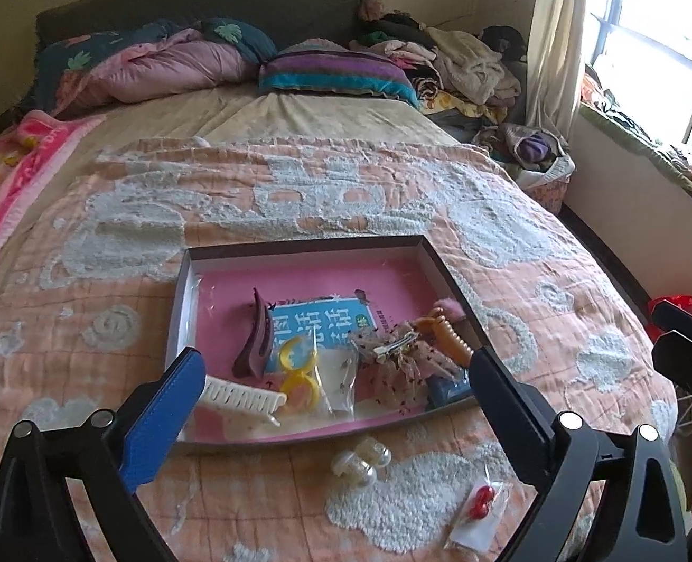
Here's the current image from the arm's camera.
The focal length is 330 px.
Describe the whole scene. A bed with a peach and white patterned cover holds an open, shallow box containing hair clips and small packets. Bedding and a pile of clothes lie at the far end, and a bright window is on the right. Black gripper arms reach in from the bottom of the view.
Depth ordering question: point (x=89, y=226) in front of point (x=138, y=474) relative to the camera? no
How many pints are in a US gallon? Eight pints
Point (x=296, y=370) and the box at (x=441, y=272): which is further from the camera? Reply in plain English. Probably the box at (x=441, y=272).
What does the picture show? A shallow pink-lined box of hair accessories and small packets sits on a bed between two dark gripper fingers.
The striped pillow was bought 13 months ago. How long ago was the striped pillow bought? The striped pillow was bought 13 months ago.
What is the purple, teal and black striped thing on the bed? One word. Pillow
